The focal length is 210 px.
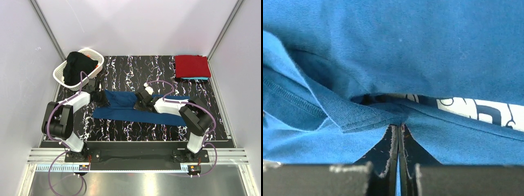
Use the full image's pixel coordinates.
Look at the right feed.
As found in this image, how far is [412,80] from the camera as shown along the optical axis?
0.137 metres

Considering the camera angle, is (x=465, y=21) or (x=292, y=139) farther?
(x=292, y=139)

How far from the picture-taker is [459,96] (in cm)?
13.4

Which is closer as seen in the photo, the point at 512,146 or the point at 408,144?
the point at 408,144

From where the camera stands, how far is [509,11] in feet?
0.349

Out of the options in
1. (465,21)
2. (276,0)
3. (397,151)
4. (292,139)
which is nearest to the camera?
(397,151)

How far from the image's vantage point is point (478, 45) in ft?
0.384

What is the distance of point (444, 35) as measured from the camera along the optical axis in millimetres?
124

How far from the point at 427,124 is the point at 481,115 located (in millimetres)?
37

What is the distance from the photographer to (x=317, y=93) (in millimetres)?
136

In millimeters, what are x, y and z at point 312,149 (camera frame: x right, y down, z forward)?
(-88, 56, 232)

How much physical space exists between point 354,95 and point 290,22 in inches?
3.16

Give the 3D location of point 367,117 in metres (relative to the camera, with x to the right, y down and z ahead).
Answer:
(-0.018, 0.013, 0.143)

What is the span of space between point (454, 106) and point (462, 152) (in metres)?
0.034

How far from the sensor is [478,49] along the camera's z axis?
0.118 metres

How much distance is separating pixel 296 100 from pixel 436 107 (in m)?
0.117

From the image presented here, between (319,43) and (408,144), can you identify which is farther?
(319,43)

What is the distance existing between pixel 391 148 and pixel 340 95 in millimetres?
69

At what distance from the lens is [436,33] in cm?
12.5

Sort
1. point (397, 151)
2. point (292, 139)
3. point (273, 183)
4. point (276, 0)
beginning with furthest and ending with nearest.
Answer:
point (292, 139), point (276, 0), point (397, 151), point (273, 183)

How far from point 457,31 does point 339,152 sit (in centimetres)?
15.9

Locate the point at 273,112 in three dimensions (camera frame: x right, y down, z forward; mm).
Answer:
(-98, 12, 175)

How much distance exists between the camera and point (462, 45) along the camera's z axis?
0.121 m
